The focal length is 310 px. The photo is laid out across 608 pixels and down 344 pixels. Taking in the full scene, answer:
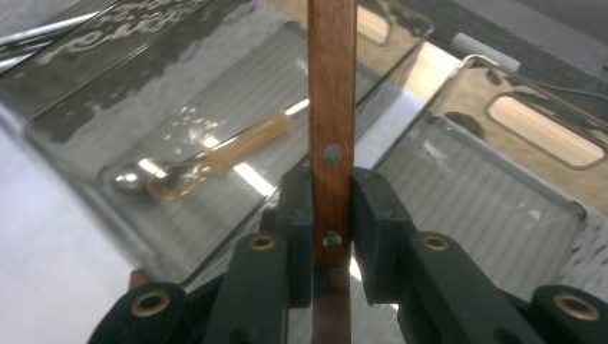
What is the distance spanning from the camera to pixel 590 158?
0.741ft

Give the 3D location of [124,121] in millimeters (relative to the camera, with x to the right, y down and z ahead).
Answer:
(-146, -43, 252)

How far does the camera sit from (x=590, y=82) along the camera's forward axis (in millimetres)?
1188

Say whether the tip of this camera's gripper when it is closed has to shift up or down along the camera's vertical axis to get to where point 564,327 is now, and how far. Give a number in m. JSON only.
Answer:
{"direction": "down", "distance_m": 0.017}

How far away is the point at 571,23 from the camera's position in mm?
1310

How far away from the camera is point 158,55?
0.241m

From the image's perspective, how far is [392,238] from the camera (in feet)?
0.231

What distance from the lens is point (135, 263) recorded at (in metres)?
0.236

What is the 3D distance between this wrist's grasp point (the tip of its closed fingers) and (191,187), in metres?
0.179

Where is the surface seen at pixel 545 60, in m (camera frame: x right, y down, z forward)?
(0.966, -0.448, 1.229)

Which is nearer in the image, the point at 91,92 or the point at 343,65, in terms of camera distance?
the point at 343,65

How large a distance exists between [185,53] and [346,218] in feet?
0.768

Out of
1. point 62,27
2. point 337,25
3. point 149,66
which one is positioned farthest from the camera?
point 62,27

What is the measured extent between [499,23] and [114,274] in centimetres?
162.5

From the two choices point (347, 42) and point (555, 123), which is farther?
point (555, 123)

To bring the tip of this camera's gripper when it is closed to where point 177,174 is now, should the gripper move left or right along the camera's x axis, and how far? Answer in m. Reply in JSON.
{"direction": "left", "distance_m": 0.115}

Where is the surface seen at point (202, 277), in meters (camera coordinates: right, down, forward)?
(-0.054, 0.057, 0.169)

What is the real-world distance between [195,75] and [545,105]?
0.283 metres

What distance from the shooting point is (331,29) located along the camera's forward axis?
0.277ft

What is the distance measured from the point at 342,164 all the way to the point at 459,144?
0.784ft

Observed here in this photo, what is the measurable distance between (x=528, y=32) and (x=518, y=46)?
0.343 ft

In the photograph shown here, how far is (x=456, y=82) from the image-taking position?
258 mm

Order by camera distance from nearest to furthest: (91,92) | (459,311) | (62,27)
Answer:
(459,311), (91,92), (62,27)

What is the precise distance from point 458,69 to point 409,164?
0.280ft

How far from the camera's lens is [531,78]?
3.920 feet

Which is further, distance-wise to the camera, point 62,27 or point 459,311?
point 62,27

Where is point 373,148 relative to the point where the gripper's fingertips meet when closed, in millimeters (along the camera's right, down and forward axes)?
(54, -31, 168)
